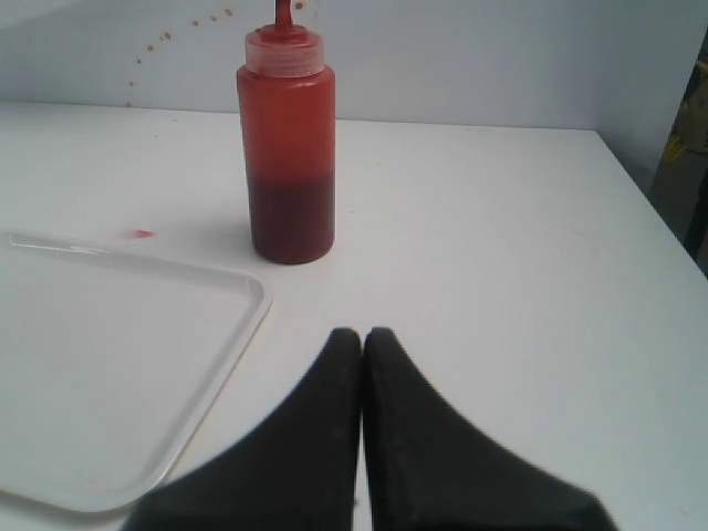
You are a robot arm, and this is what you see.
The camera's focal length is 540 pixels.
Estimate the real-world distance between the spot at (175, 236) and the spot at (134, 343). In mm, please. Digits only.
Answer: 136
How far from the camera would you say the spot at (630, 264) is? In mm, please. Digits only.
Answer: 466
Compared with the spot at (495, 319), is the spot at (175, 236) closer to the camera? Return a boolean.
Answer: false
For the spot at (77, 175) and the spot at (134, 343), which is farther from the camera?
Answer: spot at (77, 175)
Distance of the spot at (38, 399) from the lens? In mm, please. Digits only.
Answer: 326
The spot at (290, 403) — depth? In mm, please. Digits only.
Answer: 84
